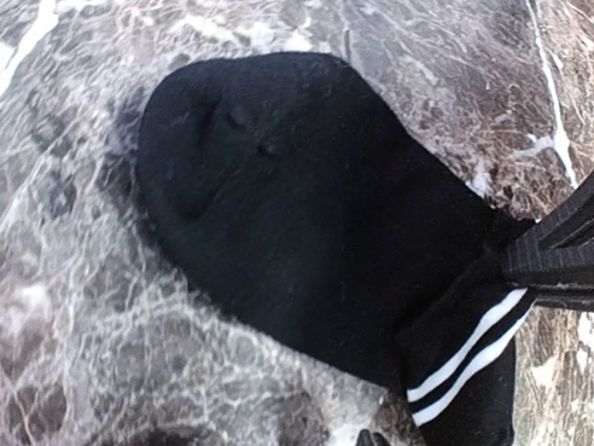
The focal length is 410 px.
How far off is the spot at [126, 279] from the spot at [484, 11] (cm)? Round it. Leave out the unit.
20
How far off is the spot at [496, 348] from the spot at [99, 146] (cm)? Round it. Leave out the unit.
13
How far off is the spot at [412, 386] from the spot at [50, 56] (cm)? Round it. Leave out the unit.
15
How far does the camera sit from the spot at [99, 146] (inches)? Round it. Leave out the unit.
4
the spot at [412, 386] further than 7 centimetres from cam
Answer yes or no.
yes
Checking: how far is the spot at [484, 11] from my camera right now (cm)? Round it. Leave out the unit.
17
